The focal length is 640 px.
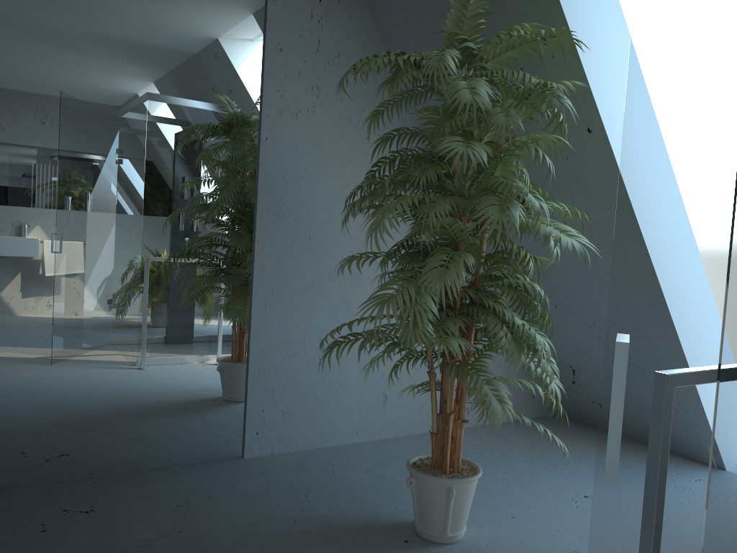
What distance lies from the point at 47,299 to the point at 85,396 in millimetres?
441

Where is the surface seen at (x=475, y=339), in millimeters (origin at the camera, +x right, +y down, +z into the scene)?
(400, 236, 2387)

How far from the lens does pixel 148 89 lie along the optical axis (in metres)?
2.74

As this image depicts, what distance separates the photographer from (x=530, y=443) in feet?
11.9

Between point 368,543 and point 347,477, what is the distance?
628mm

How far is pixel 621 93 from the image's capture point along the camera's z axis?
8.74 feet

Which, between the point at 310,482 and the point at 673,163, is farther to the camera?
the point at 310,482

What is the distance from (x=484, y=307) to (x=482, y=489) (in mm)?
1054

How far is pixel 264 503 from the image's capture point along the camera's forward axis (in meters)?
2.59

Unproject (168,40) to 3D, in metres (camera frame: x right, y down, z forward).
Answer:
(-0.86, -1.02, 2.76)

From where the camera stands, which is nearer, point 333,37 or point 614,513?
point 614,513

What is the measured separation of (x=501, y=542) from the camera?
2.37 metres

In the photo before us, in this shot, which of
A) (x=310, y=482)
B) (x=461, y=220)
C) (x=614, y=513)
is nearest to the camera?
(x=614, y=513)

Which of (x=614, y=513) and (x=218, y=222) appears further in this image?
(x=218, y=222)

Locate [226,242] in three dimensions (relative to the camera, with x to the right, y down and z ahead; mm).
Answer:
(-663, -159, 2976)

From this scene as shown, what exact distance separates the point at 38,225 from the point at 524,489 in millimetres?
2373

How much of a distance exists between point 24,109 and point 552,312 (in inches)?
110

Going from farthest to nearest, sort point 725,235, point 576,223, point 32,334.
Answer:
point 576,223 → point 32,334 → point 725,235

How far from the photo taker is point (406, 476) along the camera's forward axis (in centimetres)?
299

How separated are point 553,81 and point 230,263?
1.64m

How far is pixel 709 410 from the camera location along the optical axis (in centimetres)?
66

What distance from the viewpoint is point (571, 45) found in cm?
216

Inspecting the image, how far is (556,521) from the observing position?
259 centimetres
